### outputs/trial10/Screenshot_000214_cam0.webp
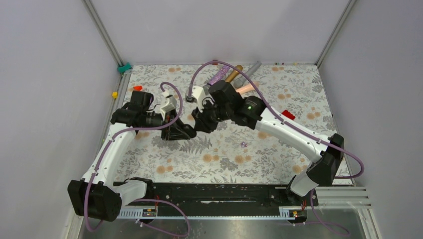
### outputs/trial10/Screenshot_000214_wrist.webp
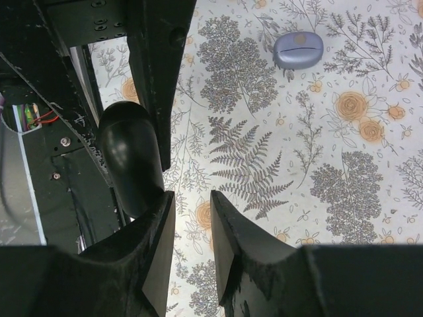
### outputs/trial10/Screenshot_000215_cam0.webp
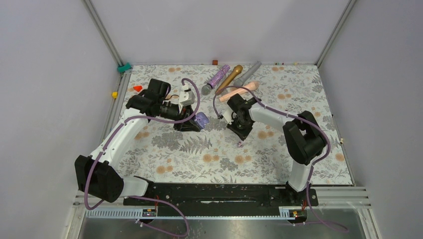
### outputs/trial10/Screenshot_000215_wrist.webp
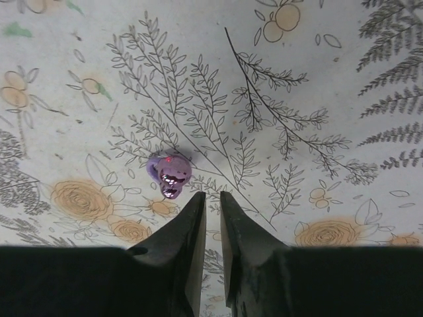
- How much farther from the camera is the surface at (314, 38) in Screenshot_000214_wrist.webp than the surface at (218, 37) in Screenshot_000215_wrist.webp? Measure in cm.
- 25.9cm
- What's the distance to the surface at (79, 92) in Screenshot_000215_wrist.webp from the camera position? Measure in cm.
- 14.0cm
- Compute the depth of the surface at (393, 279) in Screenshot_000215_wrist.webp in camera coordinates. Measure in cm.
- 3.1cm
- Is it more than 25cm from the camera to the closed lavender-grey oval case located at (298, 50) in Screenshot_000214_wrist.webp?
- yes
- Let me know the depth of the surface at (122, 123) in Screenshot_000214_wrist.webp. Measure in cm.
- 11.6cm
